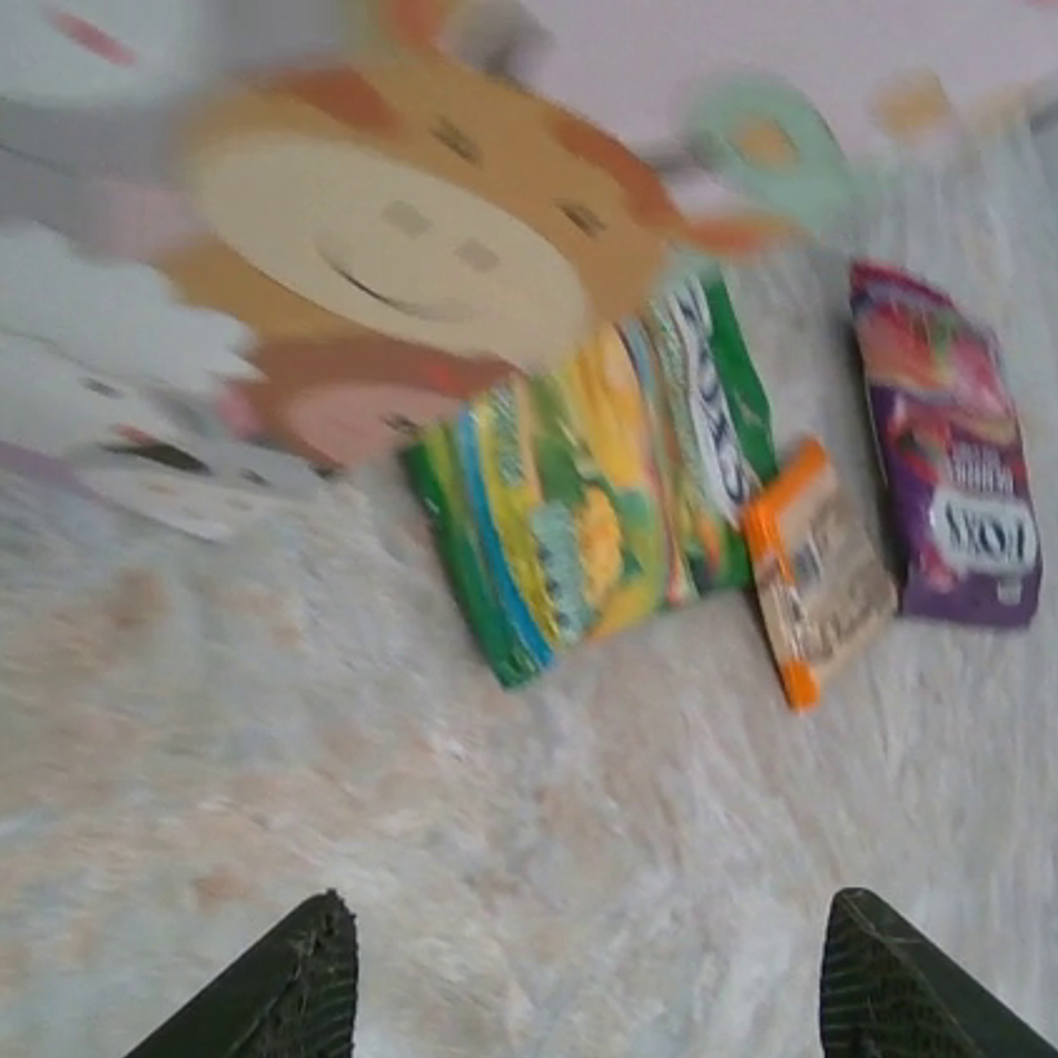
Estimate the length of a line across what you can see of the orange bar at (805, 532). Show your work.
True span ≈ 7.7 cm
Opposite edges: (783, 463), (846, 661)
Span in pixels = sqrt((846 - 783)^2 + (661 - 463)^2) = 208 px
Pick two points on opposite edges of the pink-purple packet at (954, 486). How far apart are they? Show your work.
True span ≈ 16.4 cm
Opposite edges: (919, 279), (979, 625)
Span in pixels = sqrt((979 - 919)^2 + (625 - 279)^2) = 351 px
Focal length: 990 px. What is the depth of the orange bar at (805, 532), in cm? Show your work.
Distance = focal length * true span / span in pixels = 990 * 7.7 / 208 = 36.6 cm
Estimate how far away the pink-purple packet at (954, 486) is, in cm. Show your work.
Distance = focal length * true span / span in pixels = 990 * 16.4 / 351 = 46.3 cm
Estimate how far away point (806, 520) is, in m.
0.355
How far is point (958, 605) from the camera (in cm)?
44.4
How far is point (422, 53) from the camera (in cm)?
9.1
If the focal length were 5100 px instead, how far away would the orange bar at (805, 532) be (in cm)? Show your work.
Distance = focal length * true span / span in pixels = 5100 * 7.7 / 208 = 188.8 cm
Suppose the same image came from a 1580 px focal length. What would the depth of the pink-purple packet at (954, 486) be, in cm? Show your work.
Distance = focal length * true span / span in pixels = 1580 * 16.4 / 351 = 73.8 cm
